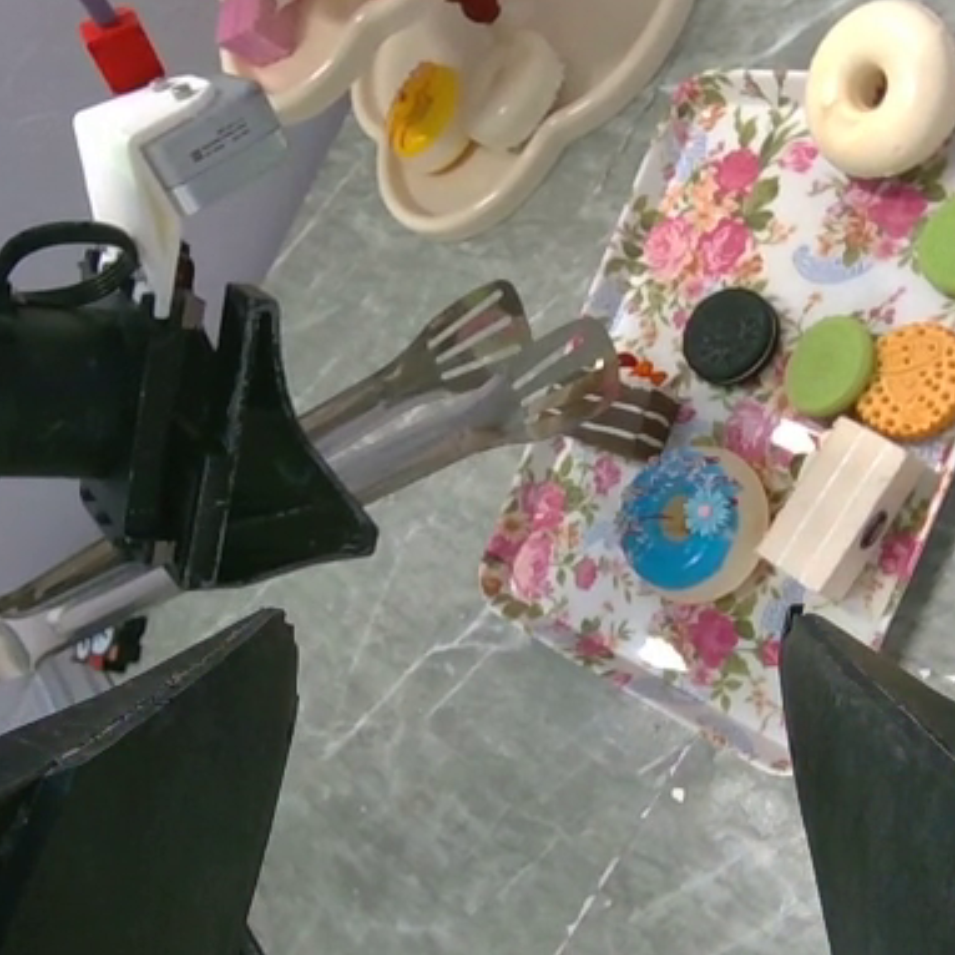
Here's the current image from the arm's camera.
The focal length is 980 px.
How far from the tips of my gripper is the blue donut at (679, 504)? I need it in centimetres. Distance is 27.8 centimetres.
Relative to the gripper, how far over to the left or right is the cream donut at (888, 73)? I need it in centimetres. That's 13.1 centimetres right.
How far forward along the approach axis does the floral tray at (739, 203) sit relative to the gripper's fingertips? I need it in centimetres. I'd say 34.2 centimetres.
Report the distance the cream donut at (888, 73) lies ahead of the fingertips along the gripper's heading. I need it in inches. About 12.1 inches along the axis.
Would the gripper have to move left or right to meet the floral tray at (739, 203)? Easy: right.
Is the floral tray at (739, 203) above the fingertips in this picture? Yes.
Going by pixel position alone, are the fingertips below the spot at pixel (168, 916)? No.
